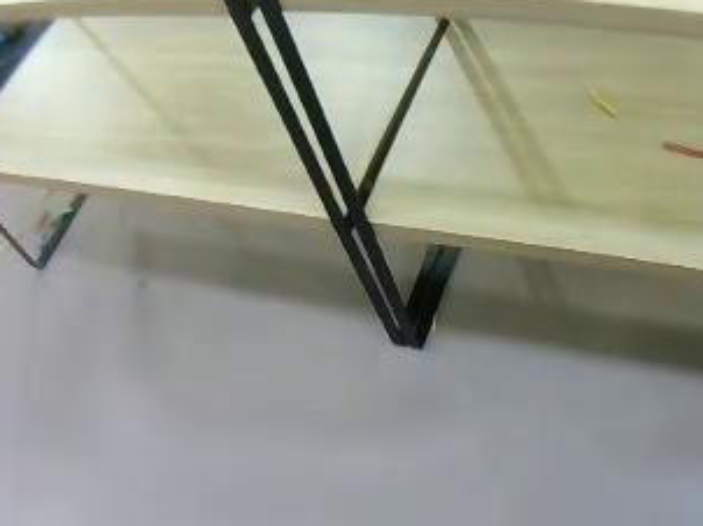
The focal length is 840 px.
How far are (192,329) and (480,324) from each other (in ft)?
0.83

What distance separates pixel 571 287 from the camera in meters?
0.64

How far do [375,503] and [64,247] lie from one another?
1.442ft

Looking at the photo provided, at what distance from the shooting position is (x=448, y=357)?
2.093 feet

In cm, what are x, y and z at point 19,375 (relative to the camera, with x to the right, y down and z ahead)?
(-31.7, 10.1, 75.6)

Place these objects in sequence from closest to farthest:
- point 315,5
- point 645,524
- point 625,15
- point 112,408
point 625,15 < point 315,5 < point 645,524 < point 112,408

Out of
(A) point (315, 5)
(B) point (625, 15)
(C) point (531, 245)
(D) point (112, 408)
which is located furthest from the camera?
(D) point (112, 408)

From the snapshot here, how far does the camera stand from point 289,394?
66.0 centimetres

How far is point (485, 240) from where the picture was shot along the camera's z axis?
1.625 ft

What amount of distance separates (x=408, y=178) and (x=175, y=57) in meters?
0.27

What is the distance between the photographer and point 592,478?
0.55m

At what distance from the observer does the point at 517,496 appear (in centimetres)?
56.0

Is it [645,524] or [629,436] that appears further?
[629,436]

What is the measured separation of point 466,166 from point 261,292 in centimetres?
26.0

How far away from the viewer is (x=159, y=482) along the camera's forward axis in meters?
0.65

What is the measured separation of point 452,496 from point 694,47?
0.36 metres

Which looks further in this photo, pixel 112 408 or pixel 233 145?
pixel 112 408

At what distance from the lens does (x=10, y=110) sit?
2.359 ft

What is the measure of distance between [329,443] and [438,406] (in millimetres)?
88

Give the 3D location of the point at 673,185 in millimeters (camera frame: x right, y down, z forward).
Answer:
(191, -49, 476)

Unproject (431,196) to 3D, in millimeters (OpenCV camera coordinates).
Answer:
(49, -41, 522)

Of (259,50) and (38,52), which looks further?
(38,52)

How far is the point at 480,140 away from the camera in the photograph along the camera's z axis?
21.19 inches
